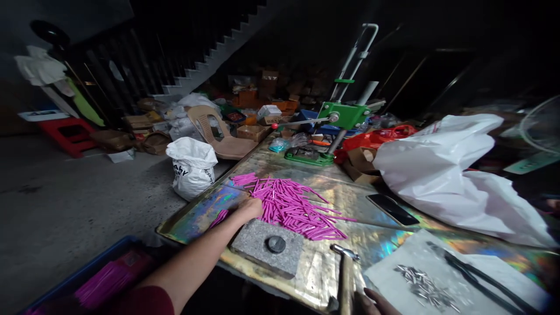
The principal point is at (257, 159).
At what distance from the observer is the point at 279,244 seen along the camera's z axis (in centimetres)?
30.4

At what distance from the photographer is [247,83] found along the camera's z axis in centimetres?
392.2

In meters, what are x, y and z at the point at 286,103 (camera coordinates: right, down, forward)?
(0.840, -2.175, 4.006)

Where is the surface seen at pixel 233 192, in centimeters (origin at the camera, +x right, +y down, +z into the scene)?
(-9.9, 17.5, 54.4)

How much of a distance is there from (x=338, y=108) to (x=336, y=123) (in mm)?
87

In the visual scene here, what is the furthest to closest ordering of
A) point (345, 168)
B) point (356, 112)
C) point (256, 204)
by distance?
point (345, 168) → point (356, 112) → point (256, 204)

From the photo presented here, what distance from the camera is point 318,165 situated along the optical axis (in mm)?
762

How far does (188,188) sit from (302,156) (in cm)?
77.4

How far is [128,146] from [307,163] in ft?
7.38

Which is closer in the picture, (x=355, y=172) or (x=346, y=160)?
(x=355, y=172)

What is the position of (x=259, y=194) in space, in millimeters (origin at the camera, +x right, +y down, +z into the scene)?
(7, 181, 520)

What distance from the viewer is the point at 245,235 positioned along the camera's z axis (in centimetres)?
33.7

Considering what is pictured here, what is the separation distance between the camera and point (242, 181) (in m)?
0.59

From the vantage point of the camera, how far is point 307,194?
56.0 centimetres

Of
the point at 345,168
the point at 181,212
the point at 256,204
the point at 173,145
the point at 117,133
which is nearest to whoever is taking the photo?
the point at 256,204

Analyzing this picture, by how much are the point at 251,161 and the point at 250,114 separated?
2931 millimetres

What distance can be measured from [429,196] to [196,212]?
0.79 m

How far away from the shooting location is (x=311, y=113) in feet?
3.49

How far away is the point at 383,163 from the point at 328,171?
0.737 feet

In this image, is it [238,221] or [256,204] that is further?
[256,204]

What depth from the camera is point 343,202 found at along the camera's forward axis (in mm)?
516

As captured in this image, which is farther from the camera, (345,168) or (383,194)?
(345,168)

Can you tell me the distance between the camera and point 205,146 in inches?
37.97
